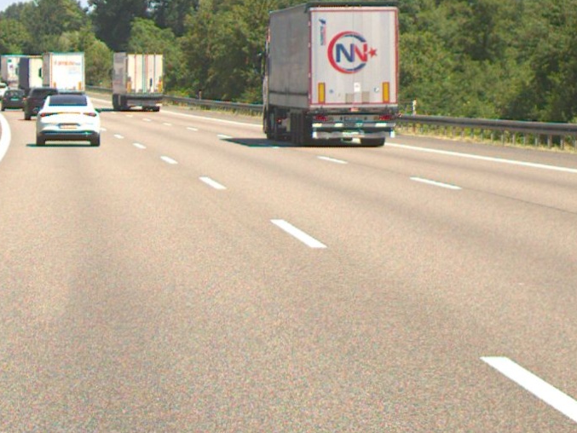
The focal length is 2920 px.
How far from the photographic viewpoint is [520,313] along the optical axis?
20271mm

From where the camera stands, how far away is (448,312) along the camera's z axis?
20386mm

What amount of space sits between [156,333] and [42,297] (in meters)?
3.16

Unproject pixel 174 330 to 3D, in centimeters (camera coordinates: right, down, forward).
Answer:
(-73, 72, 1872)

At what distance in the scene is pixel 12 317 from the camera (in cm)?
1963

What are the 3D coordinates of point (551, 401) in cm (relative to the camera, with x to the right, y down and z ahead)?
(130, 91, 1463)

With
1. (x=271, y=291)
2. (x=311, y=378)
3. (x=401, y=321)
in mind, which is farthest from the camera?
(x=271, y=291)

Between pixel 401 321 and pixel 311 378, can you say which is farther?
pixel 401 321

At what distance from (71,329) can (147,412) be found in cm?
493

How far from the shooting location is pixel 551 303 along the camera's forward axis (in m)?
21.4

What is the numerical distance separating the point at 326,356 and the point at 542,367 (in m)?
1.29

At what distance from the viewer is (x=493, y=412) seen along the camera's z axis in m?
14.1

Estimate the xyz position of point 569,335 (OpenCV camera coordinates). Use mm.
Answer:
(1769, 742, 18588)

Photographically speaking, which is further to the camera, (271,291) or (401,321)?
(271,291)

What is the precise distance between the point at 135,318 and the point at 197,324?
2.04 feet

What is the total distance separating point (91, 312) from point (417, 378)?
4703 millimetres

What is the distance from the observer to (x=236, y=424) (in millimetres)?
13475

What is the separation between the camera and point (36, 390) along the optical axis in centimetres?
1484

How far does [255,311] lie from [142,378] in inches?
181

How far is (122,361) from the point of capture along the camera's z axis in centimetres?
1654

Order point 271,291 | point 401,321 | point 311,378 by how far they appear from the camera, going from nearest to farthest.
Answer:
point 311,378, point 401,321, point 271,291

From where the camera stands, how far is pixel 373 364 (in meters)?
16.5

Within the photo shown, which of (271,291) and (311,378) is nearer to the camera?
(311,378)
